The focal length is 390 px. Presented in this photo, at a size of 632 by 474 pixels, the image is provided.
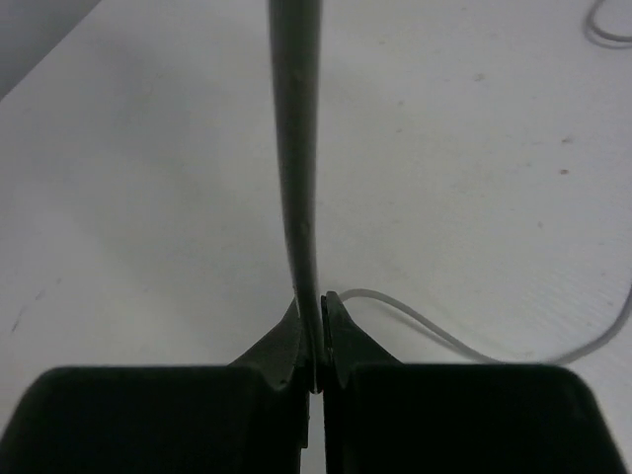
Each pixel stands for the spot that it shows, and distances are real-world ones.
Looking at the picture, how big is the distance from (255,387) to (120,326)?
329 millimetres

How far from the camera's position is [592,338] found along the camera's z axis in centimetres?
24.1

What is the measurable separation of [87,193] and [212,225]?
0.490 feet

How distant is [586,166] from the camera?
28.0 centimetres

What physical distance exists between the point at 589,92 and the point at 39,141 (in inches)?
21.08

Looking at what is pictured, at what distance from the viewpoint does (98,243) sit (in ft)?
1.166

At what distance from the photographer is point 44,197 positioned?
1.285 ft

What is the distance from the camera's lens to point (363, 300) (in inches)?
11.12

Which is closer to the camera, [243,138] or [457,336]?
[457,336]

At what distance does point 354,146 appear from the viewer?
33.0 centimetres

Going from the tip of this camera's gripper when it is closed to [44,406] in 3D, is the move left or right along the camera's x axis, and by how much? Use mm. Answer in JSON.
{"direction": "left", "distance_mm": 21}

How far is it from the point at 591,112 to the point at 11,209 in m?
0.540

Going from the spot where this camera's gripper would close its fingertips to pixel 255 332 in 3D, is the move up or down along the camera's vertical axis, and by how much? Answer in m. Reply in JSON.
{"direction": "down", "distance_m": 0.046}

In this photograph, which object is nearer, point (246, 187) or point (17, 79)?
point (246, 187)

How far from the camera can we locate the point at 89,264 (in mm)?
349

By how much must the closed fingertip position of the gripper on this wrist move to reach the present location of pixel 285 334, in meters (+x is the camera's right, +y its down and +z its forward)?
(-0.007, 0.001, -0.049)

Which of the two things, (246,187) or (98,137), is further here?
(98,137)

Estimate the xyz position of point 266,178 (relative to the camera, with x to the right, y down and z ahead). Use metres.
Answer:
(-0.048, -0.053, 0.339)

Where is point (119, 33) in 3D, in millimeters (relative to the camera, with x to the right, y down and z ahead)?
(-240, -247, 459)

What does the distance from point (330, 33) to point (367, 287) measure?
0.259 m

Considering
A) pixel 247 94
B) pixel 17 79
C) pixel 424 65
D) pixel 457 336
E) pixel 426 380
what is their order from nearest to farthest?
pixel 426 380
pixel 457 336
pixel 424 65
pixel 247 94
pixel 17 79

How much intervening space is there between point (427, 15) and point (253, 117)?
19.0cm

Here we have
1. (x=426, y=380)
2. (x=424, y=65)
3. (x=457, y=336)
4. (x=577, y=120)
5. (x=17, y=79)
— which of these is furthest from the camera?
(x=17, y=79)

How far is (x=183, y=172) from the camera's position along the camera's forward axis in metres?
0.362

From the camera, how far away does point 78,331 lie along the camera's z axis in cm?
32.7

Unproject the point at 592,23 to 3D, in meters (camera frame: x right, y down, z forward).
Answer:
(0.226, -0.180, 0.319)

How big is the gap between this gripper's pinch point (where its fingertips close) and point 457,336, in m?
0.151
